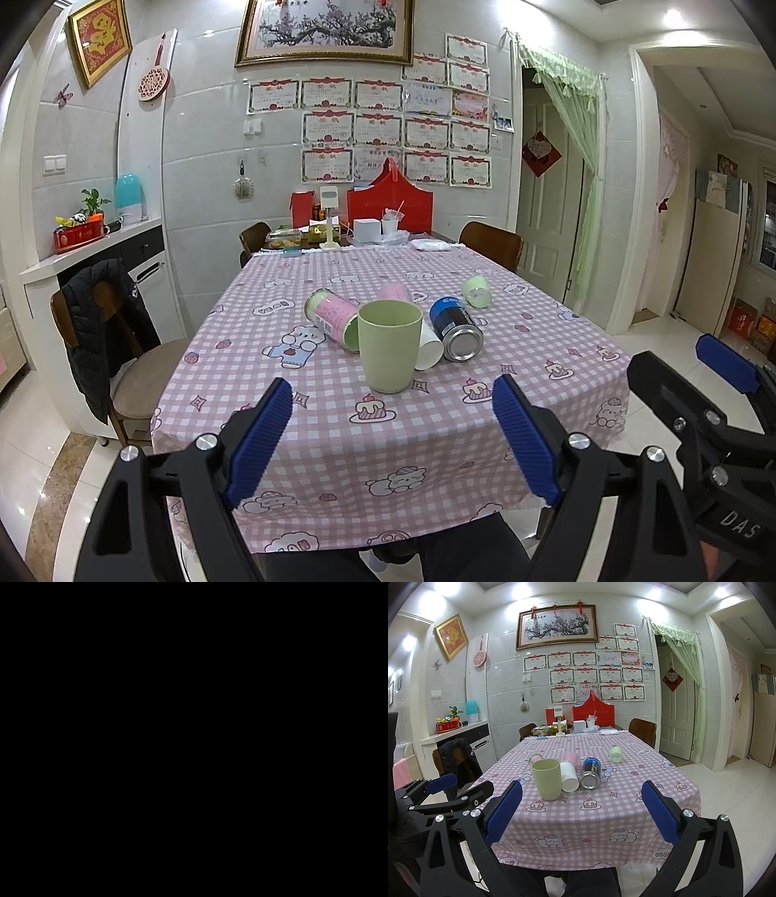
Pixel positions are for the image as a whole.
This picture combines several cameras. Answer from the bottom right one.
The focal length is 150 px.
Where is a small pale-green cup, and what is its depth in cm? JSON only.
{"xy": [616, 753], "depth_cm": 61.3}
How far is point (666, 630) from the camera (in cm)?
138.5
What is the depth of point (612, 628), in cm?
141.4
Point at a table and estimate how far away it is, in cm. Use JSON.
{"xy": [596, 819], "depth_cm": 32.1}
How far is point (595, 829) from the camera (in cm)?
33.0
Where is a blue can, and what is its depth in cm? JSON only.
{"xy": [591, 773], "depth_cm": 42.8}
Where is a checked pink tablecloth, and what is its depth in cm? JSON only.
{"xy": [625, 787], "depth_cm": 43.8}
